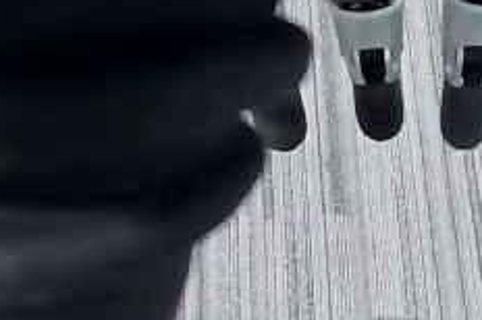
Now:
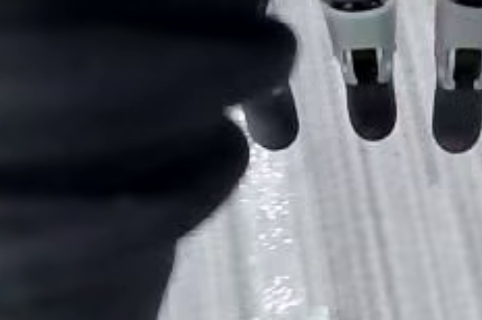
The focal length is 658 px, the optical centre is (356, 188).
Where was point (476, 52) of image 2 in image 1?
on the gripper
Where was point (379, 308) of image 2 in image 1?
out of view
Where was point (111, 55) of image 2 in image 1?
on the gripper
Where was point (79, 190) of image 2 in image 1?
on the gripper
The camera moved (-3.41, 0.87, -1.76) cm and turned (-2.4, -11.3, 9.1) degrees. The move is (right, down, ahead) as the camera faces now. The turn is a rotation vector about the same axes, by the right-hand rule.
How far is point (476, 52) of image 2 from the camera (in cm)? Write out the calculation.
Same point in image 1: it moves with the camera, so can't triangulate
Depth by eye ≈ 17.1 cm
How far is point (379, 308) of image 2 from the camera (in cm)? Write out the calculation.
Same point in image 1: out of view, so can't triangulate
Depth by eye ≈ 61.5 cm
